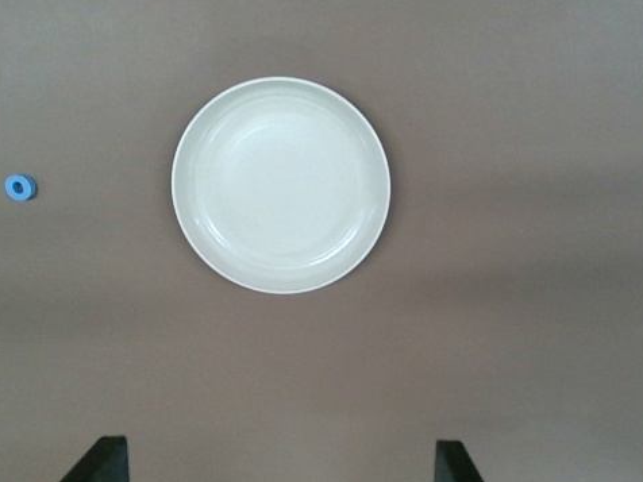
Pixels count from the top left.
Question: Say how far the beige plate @ (283, 185) is from the spot at pixel (307, 463). Report lengths in cm.
Answer: 32.5 centimeters

Question: How far does the spot at pixel (4, 278) sit from the spot at pixel (216, 416)? Report lengths in cm.
Answer: 26.5 centimeters

